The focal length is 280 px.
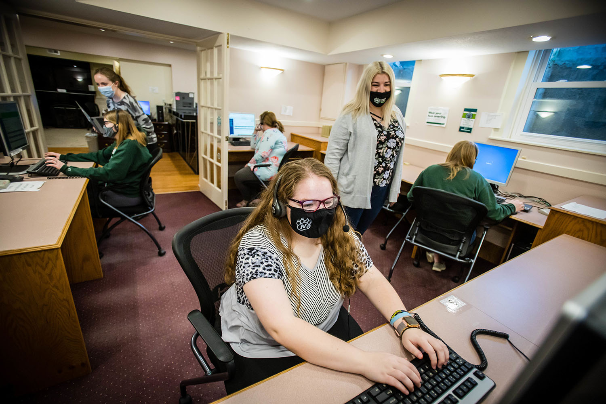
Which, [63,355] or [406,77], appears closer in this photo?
[63,355]

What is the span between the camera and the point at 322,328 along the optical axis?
105 cm

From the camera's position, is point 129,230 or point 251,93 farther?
point 251,93

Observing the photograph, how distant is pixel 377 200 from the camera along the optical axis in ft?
6.63

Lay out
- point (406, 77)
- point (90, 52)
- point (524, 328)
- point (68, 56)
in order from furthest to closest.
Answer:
point (68, 56), point (90, 52), point (406, 77), point (524, 328)

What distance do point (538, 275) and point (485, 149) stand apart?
1.72m

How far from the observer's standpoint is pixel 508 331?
0.95m

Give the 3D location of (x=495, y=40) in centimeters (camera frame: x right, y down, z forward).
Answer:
(155, -130, 229)

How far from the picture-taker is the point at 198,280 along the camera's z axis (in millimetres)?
1022

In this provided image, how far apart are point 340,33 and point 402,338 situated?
144 inches

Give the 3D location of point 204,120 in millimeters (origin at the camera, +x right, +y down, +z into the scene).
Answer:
(-1307, -1077, 3770)

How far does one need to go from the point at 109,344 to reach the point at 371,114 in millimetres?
2087

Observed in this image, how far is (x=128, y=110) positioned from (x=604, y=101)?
422 cm

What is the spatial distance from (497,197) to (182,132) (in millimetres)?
5418

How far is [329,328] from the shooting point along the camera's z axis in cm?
109

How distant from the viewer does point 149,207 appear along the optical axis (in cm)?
242

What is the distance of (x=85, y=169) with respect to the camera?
2090 millimetres

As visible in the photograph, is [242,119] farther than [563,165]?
Yes

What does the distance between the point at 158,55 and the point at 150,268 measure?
5.62 metres

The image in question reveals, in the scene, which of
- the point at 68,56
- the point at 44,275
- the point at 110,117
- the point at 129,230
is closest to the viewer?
the point at 44,275

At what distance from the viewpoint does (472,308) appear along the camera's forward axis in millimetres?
1041

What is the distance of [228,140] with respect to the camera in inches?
126

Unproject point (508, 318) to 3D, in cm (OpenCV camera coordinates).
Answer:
(73, 41, 101)
